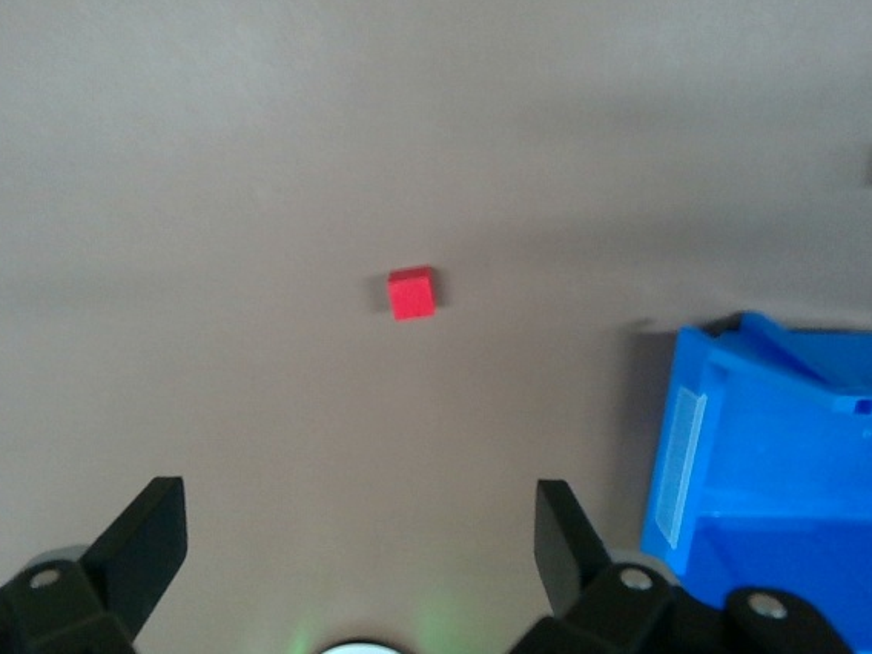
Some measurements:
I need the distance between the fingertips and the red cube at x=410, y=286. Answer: 13.9 inches
